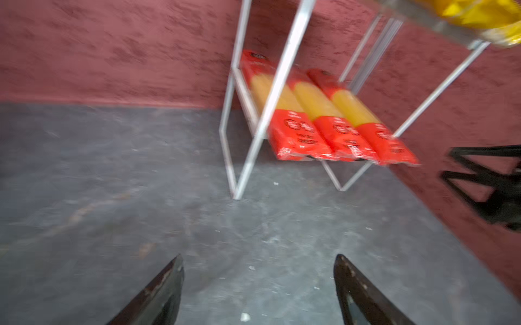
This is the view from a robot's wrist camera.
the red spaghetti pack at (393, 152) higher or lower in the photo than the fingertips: higher
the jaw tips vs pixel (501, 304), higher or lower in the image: higher
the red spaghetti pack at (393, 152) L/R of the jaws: right
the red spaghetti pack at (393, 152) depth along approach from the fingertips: 200 mm
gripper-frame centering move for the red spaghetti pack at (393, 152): 217 mm to the right, 31 mm down
